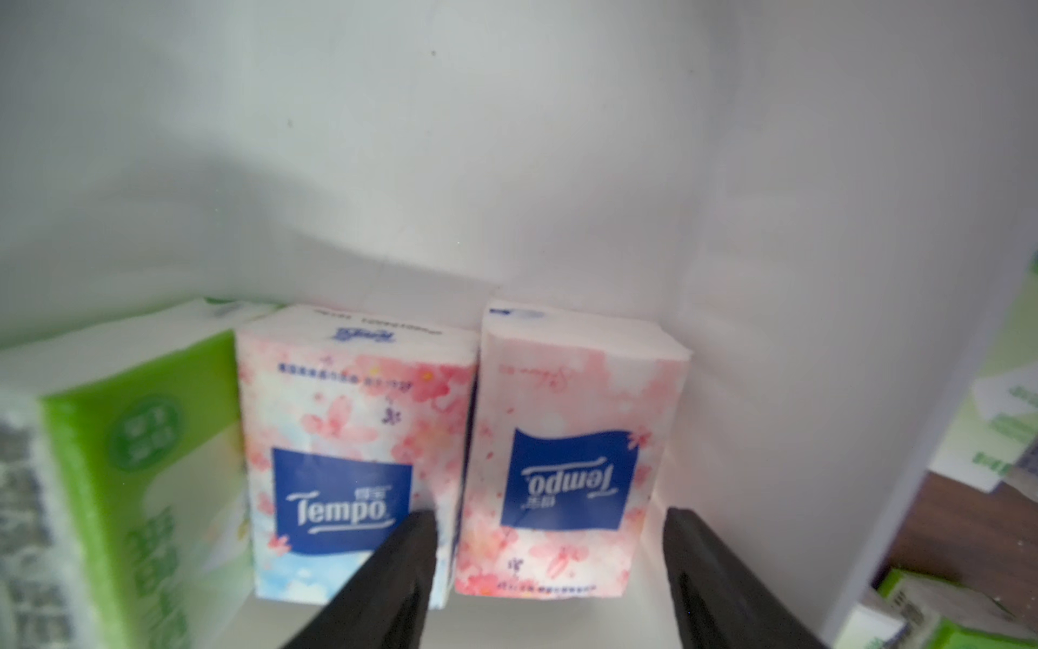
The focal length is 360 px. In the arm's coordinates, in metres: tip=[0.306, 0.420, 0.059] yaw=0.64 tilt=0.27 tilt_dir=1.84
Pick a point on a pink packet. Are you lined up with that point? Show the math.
Pink packet: pixel (566, 465)
Spot straight below the gripper: (548, 536)
Gap right in the picture ~ 0.004 m
Gap up in the picture ~ 0.021 m
Picture right, in the arm's axes = (cos(yaw), sin(yaw)) = (cos(0.64), sin(0.64)) = (0.802, 0.597)
Picture up, in the arm's axes = (-sin(yaw), cos(yaw)) = (-0.597, 0.802)
Move = gap right * picture right + gap up * picture up = 0.004 * (0.802, 0.597) + 0.021 * (-0.597, 0.802) = (-0.009, 0.019) m
Target = tip + move = (0.306, 0.420) + (-0.009, 0.019) = (0.297, 0.439) m
Length of the move = sqrt((-0.009)**2 + 0.019**2) = 0.021 m
Lined up (within 0.02 m)? 0.021 >= 0.02, so no
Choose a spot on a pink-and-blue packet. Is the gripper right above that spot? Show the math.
Pink-and-blue packet: pixel (347, 449)
Spot straight below the gripper: (548, 536)
Gap right in the picture ~ -0.047 m
Gap up in the picture ~ 0.026 m
Picture right, in the arm's axes = (cos(yaw), sin(yaw)) = (cos(0.64), sin(0.64)) = (0.802, 0.597)
Picture up, in the arm's axes = (-sin(yaw), cos(yaw)) = (-0.597, 0.802)
Move = gap right * picture right + gap up * picture up = -0.047 * (0.802, 0.597) + 0.026 * (-0.597, 0.802) = (-0.053, -0.007) m
Target = tip + move = (0.306, 0.420) + (-0.053, -0.007) = (0.253, 0.413) m
Length of the move = sqrt((-0.053)**2 + (-0.007)**2) = 0.053 m
Lined up (within 0.02 m)? 0.053 >= 0.02, so no
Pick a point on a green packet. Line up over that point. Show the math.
Green packet: pixel (140, 449)
Spot straight below the gripper: (548, 536)
Gap right in the picture ~ -0.075 m
Gap up in the picture ~ 0.036 m
Picture right, in the arm's axes = (cos(yaw), sin(yaw)) = (cos(0.64), sin(0.64)) = (0.802, 0.597)
Picture up, in the arm's axes = (-sin(yaw), cos(yaw)) = (-0.597, 0.802)
Move = gap right * picture right + gap up * picture up = -0.075 * (0.802, 0.597) + 0.036 * (-0.597, 0.802) = (-0.082, -0.016) m
Target = tip + move = (0.306, 0.420) + (-0.082, -0.016) = (0.224, 0.404) m
Length of the move = sqrt((-0.082)**2 + (-0.016)**2) = 0.084 m
Already lined up (within 0.02 m)? 0.084 >= 0.02, so no
